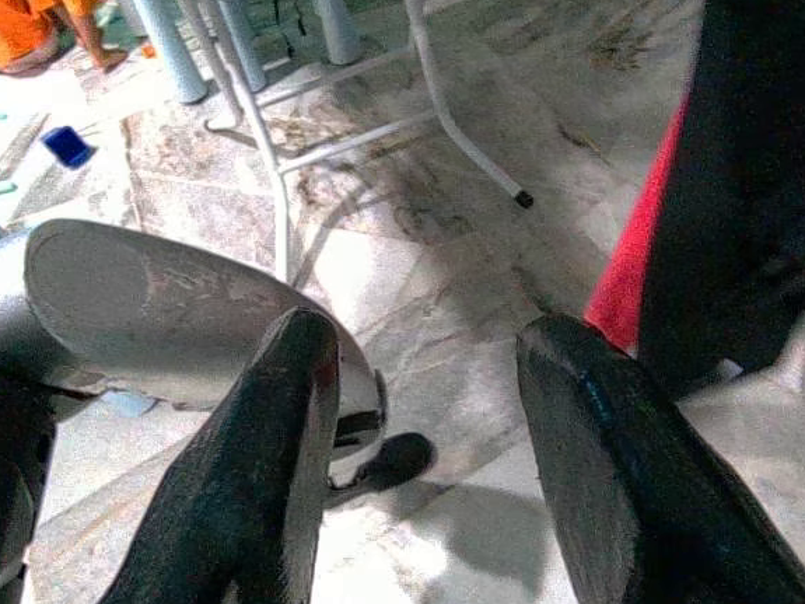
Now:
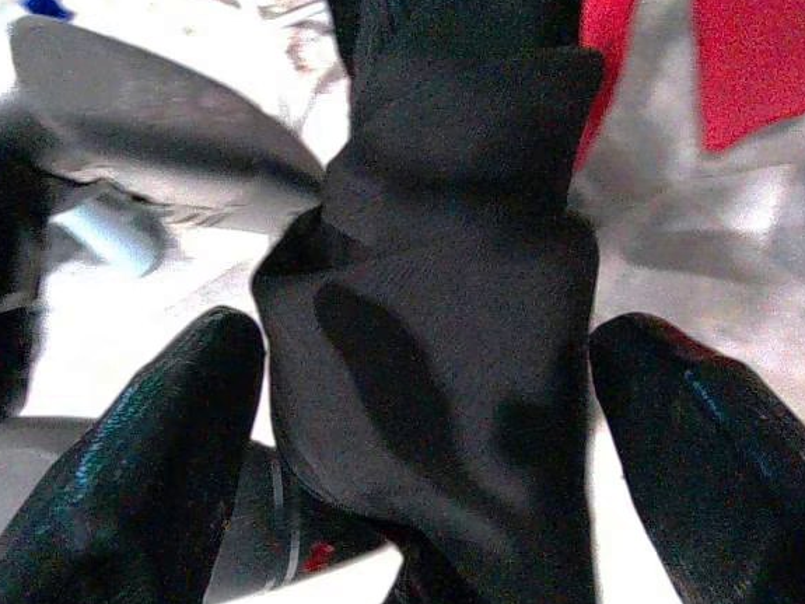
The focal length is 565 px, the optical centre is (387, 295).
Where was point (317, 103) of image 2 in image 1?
[329, 238]
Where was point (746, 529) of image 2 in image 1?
on the gripper
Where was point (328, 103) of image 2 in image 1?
[343, 240]
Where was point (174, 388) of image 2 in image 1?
on the gripper
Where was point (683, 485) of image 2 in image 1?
on the gripper
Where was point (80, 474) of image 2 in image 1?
on the gripper
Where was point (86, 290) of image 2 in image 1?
[81, 432]
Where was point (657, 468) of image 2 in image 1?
on the gripper
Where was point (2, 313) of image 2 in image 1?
out of view
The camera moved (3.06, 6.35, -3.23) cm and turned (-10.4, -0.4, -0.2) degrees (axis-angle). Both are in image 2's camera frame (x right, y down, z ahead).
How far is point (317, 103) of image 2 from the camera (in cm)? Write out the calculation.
In image 1: (329, 238)
Lens distortion: small
With the camera's turn undone = (329, 238) rotated by (10.4, 0.4, 0.2) degrees = (331, 131)
Parallax in y = 131 − 103 = 28 px
Pixels from centre = 131 − 295 = -164 px
Depth = (focal length × move down − pixels from centre × move ahead) / parallax = (565 × 6.35 − (-164) × (-3.23)) / 28 = (3587.75 − 529.72) / 28 = 3058.03 / 28 = 109.2 cm
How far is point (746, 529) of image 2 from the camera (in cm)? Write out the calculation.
In image 1: it moves with the camera, so can't triangulate
Estimated depth ≈ 6.3 cm
